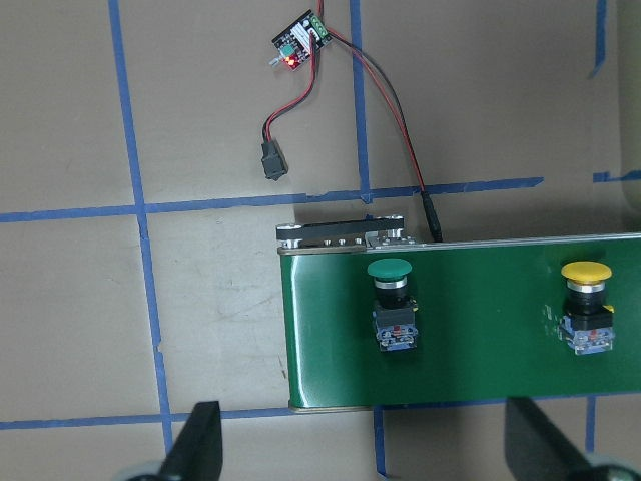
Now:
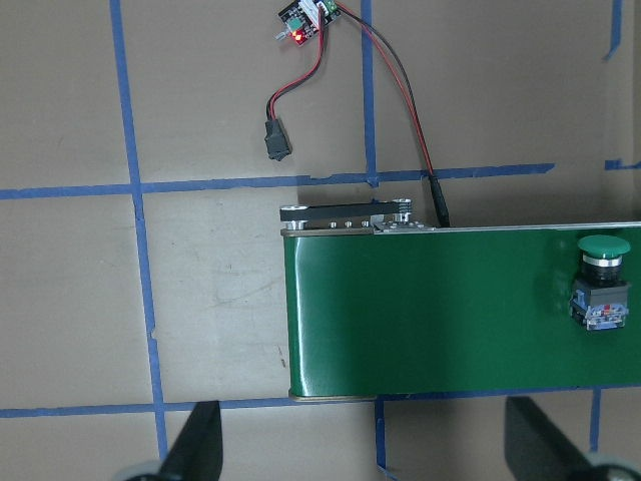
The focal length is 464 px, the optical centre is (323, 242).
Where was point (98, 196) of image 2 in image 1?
[104, 217]
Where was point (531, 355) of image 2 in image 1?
[521, 365]
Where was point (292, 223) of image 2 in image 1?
[288, 242]
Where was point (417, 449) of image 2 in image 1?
[415, 456]
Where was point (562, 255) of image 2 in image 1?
[550, 270]
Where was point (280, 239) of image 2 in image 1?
[278, 257]
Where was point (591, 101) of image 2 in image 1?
[578, 116]
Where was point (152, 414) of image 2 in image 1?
[160, 424]
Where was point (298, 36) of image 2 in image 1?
[292, 61]
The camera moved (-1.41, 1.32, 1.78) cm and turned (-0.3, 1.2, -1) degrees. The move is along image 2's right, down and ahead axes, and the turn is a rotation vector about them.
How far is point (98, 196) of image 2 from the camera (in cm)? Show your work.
Same point in image 1: (104, 217)
Lens distortion: small
Without the rotation = (104, 217) rotated by (0.3, -1.2, 1) degrees = (92, 210)
Shift in y = 210 - 196 = 14 px
Pixels from centre = 210 - 242 = -32 px
Depth = (focal length · move down - pixels from centre · move ahead) / shift = (464 · 1.32 - (-32) · 1.78) / 14 = (612.48 - (-56.96)) / 14 = 669.44 / 14 = 47.8 cm
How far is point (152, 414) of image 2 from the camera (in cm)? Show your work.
Same point in image 1: (160, 424)
Lens distortion: small
Without the rotation = (160, 424) rotated by (0.3, -1.2, 1) degrees = (146, 420)
Shift in x = 146 - 152 = -6 px, too small to triangulate
Estimated depth ≈ 50.9 cm
